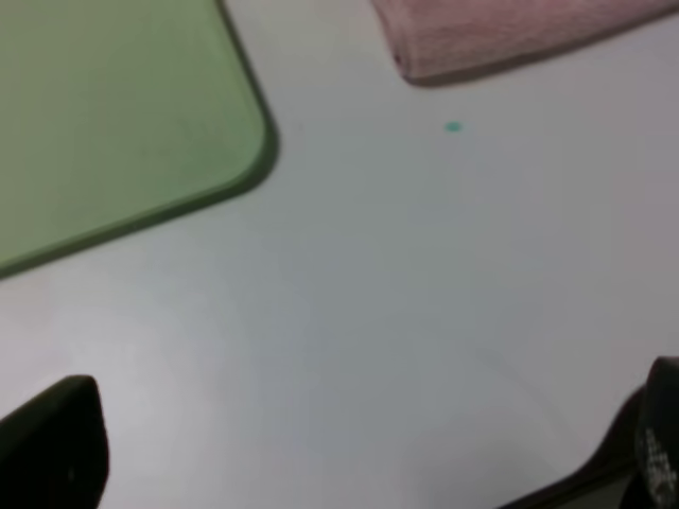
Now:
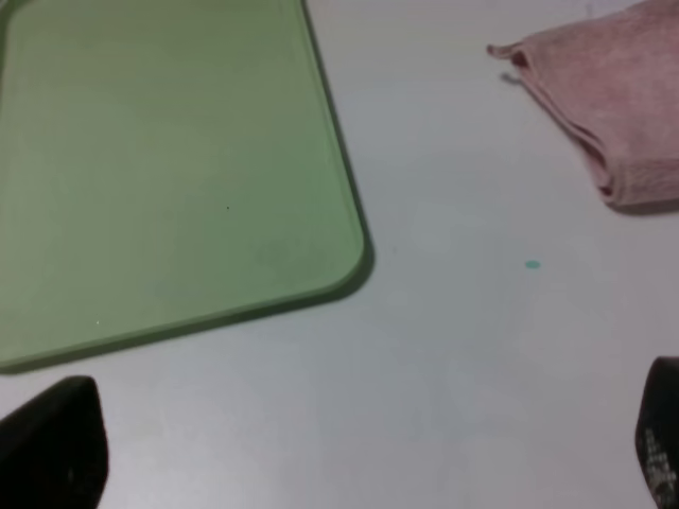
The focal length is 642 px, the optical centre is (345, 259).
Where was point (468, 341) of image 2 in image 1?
[389, 224]
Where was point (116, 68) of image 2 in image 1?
out of view
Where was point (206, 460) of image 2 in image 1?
[127, 384]
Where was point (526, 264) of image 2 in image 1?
[444, 130]
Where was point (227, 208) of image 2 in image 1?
[100, 96]
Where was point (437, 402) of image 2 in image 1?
[362, 292]
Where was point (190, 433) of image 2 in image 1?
[104, 358]
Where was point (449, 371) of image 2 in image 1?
[371, 258]
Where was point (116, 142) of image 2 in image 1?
out of view
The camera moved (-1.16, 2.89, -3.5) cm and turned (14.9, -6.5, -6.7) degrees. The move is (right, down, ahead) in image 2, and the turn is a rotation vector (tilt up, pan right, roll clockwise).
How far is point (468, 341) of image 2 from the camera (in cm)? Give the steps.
In image 1: (389, 224)
Lens distortion: small
Without the rotation = (389, 224) rotated by (-14.9, 6.5, 6.7) degrees = (459, 403)
Shift in y = 403 − 341 = 62 px
Pixels from centre = 403 − 259 = 144 px
Depth = (focal length × move down − pixels from centre × move ahead) ÷ shift = (642 × 2.89 − 144 × (-3.5)) ÷ 62 = (1855.38 − (-504)) ÷ 62 = 2359.38 ÷ 62 = 38.1 cm
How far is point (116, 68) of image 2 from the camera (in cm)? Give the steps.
In image 1: out of view, so can't triangulate
Depth by eye ≈ 53.2 cm
